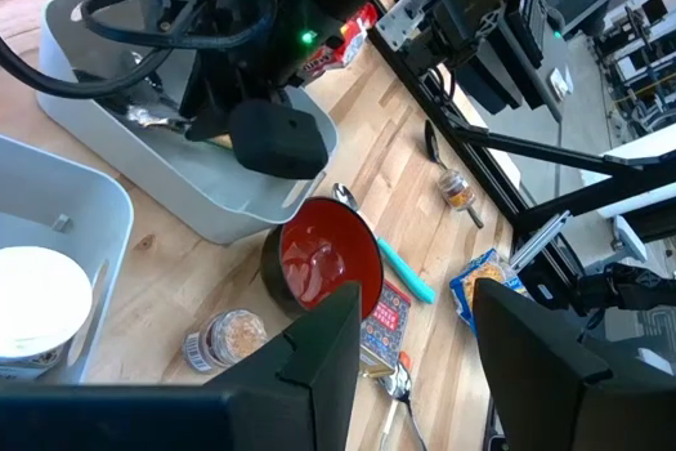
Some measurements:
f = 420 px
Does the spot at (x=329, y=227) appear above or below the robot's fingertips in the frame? Above.
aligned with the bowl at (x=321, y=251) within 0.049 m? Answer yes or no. No.
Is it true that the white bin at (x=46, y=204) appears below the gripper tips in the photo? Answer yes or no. No.
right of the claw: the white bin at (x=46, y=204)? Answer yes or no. No.
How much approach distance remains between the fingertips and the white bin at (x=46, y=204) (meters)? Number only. 0.140
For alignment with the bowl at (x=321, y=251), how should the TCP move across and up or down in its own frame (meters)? left by 0.066, then down by 0.101
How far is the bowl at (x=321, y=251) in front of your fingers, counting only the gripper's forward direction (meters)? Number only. 0.257
